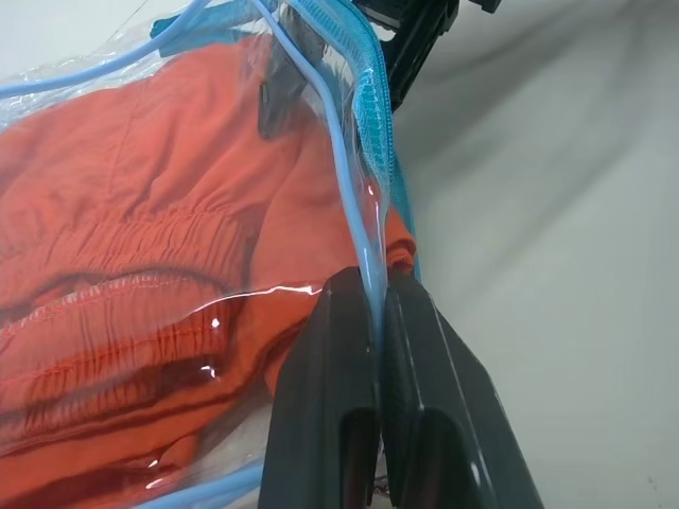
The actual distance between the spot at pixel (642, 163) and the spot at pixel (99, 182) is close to 8.4 inches.
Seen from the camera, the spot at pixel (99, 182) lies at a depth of 6.6 inches.
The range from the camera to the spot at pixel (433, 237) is 6.3 inches.
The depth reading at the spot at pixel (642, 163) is 6.2 inches.
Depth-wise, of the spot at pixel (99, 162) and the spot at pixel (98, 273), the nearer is the spot at pixel (98, 273).
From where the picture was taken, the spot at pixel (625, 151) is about 6.4 inches away.
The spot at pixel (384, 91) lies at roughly 4.0 inches from the camera.
